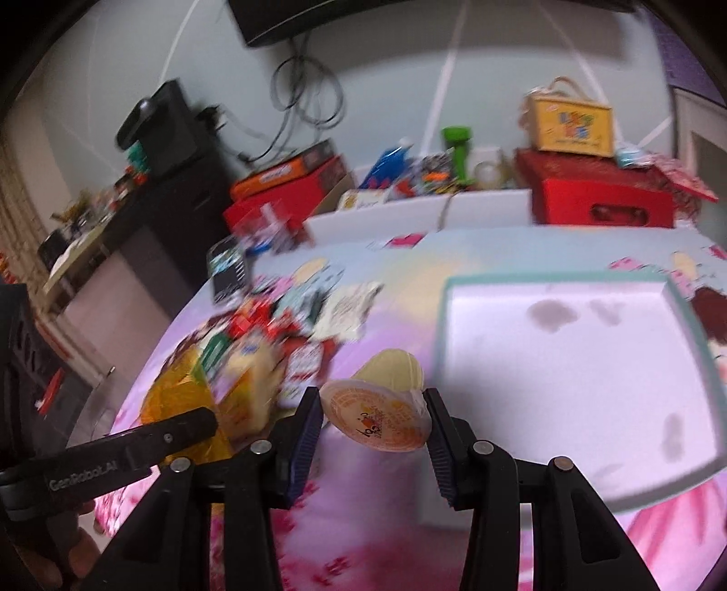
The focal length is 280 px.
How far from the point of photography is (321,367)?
10.51 inches

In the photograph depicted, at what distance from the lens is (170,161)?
1.763ft

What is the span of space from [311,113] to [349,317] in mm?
656

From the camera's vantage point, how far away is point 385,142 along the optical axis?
64.0 cm

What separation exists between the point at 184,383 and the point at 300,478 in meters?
0.118

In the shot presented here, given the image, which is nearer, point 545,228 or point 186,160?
point 545,228

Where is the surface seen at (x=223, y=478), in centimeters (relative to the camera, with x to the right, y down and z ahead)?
(-4.4, 4.7, 6.6)

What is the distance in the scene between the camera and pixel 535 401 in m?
0.191

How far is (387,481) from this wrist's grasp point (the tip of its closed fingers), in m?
0.105

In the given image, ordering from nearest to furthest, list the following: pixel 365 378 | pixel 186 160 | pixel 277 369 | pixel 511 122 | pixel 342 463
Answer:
pixel 365 378 < pixel 342 463 < pixel 277 369 < pixel 511 122 < pixel 186 160

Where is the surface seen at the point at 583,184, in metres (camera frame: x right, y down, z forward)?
(0.381, -0.242, 0.340)

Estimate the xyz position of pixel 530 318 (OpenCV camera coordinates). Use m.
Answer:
(0.163, -0.002, 0.247)

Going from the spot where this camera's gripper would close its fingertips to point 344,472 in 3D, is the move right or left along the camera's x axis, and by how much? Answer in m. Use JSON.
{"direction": "left", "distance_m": 0.021}

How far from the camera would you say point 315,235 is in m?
0.530

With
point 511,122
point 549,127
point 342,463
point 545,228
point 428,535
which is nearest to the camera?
point 428,535

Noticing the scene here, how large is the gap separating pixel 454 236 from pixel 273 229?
1.457 feet

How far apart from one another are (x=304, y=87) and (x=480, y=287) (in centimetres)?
71.2

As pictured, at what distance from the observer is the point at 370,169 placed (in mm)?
697

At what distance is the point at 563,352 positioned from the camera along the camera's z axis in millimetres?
210

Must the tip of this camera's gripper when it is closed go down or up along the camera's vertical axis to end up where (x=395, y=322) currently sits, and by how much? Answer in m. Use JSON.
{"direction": "up", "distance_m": 0.035}

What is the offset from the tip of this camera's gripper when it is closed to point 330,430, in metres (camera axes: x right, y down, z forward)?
(-0.035, 0.061, 0.106)

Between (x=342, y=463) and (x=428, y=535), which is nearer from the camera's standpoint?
(x=428, y=535)

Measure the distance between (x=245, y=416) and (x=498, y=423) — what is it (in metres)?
0.202

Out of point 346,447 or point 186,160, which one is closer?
point 346,447

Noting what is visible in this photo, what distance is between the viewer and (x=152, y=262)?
1.966 ft

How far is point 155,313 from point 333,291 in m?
0.847

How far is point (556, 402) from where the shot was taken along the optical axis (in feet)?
0.601
